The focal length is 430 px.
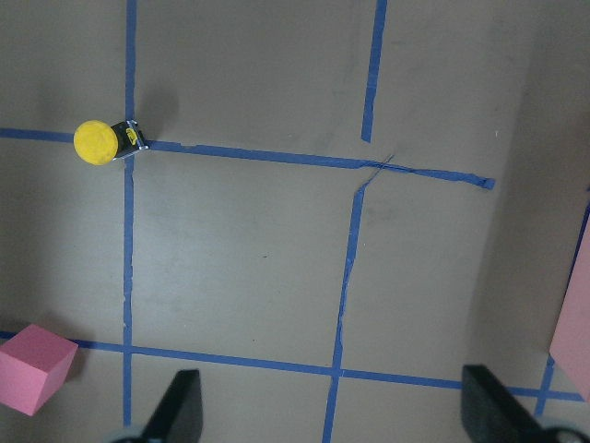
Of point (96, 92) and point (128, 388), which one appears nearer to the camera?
point (96, 92)

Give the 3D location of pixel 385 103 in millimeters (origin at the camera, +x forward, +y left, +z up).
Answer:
(425, -89, 119)

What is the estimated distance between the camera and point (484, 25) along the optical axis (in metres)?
0.41

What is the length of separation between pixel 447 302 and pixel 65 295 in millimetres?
425

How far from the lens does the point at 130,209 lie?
460 mm

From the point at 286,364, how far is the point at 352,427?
0.11m

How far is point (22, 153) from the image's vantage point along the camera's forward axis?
454 mm

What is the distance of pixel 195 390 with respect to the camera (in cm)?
13.9

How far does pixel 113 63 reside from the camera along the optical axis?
430mm

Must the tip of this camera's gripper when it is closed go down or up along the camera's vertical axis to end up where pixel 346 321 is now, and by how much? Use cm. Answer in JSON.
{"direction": "down", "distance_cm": 5.1}

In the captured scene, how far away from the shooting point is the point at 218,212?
45.6 cm

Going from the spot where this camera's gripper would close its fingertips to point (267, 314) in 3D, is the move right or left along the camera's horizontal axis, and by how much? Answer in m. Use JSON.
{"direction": "left", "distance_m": 0.044}

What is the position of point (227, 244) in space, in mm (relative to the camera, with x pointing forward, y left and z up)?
(462, 74, -23)

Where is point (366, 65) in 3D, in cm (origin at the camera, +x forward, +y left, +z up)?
(41.9, -6.9, 15.5)

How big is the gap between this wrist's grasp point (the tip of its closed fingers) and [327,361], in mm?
338

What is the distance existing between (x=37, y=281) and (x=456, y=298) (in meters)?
0.47

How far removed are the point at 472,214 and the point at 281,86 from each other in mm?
235

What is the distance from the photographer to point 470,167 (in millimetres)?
434

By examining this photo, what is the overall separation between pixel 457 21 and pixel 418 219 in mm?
194

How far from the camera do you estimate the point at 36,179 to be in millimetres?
458

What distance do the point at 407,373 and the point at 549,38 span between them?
1.221 ft

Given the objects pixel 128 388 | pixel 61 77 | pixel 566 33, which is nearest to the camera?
pixel 566 33

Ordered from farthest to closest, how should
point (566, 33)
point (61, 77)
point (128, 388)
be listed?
point (128, 388), point (61, 77), point (566, 33)

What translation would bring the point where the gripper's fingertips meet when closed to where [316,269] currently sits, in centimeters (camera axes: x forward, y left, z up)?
(30.2, -1.0, 0.8)

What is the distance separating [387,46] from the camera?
0.41 m

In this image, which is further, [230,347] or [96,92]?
[230,347]
